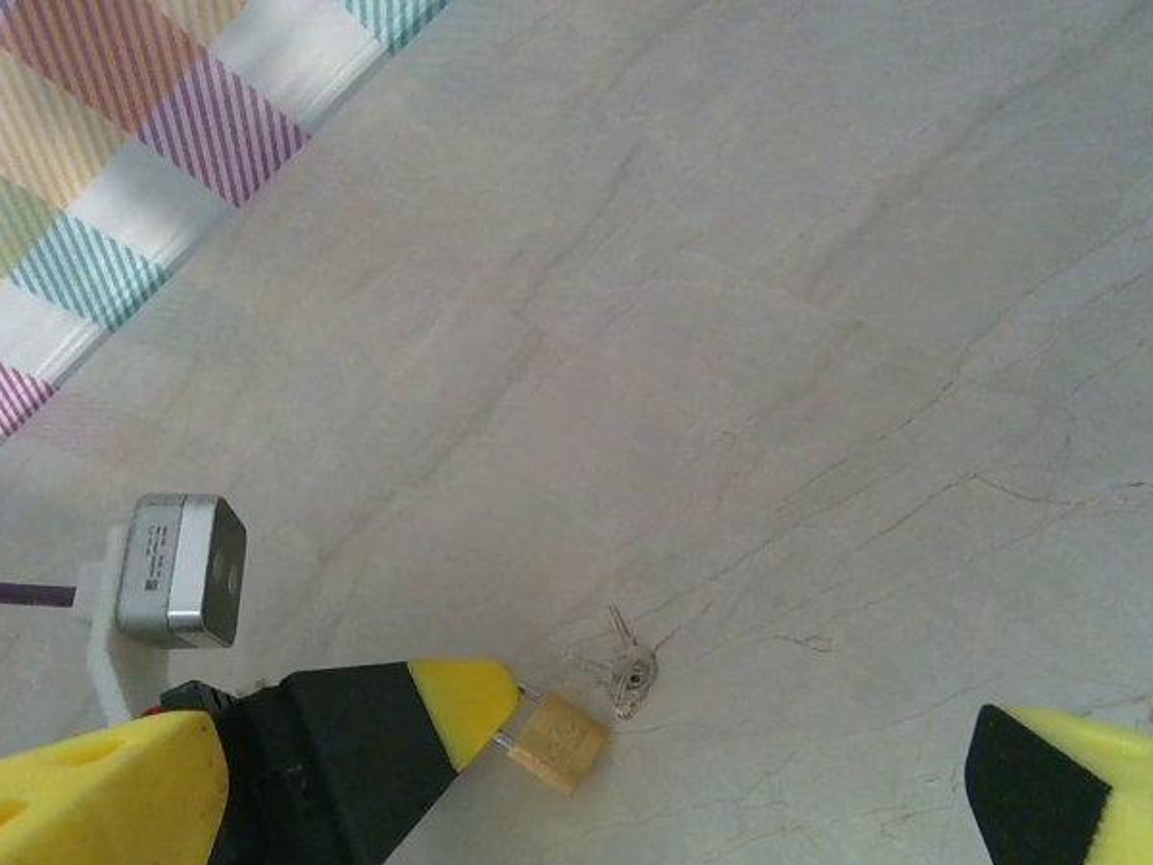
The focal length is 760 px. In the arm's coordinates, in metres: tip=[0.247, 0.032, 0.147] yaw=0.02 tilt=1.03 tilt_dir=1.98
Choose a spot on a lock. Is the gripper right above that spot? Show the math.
Lock: pixel (556, 742)
Where the gripper would land: (878, 791)
Offset right in the picture ≈ -0.095 m
Offset up in the picture ≈ 0.017 m
Picture right, in the arm's axes = (cos(yaw), sin(yaw)) = (cos(0.02), sin(0.02)) = (1.000, 0.020)
Picture up, in the arm's axes = (-sin(yaw), cos(yaw)) = (-0.020, 1.000)
Move = offset right × picture right + offset up × picture up = -0.095 × (1.000, 0.020) + 0.017 × (-0.020, 1.000) = (-0.095, 0.015) m
New position = tip + move = (0.247, 0.032) + (-0.095, 0.015) = (0.152, 0.047) m
Distance to move = √((-0.095)² + 0.015²) = 0.096 m
Lined up (within 0.02 m)? 0.096 ≥ 0.02, so no
